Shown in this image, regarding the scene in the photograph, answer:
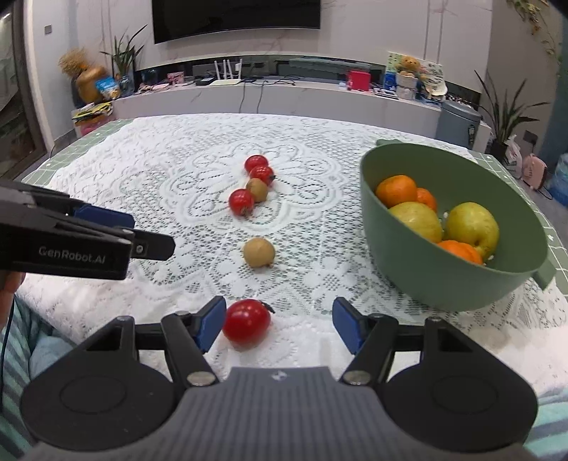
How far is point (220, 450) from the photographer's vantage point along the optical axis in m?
0.032

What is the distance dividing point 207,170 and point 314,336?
0.287 metres

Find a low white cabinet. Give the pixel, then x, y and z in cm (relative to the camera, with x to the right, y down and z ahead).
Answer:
[284,96], at (3.1, -87.4, 146.9)

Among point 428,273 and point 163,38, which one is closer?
point 428,273

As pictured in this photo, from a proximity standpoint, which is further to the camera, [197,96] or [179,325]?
[197,96]

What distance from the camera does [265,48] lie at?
1.482 meters

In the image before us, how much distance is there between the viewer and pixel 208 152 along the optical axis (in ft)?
1.396

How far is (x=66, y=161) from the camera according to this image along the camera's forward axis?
0.468 meters

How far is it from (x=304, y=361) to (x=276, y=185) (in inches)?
9.05

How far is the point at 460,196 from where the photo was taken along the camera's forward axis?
0.265 m

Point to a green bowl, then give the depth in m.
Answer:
(444, 284), 0.155 m

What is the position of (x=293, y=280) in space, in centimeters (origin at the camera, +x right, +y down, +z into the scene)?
(1.2, 3.6, 22.9)

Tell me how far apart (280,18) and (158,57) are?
1043 mm

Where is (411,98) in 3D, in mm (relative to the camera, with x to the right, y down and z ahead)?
(850, -907, 1387)

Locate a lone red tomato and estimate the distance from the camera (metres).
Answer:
(247, 323), 0.172 metres

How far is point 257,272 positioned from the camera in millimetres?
235

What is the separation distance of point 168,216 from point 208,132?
0.937ft

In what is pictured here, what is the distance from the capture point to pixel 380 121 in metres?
1.435

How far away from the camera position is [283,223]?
11.22 inches
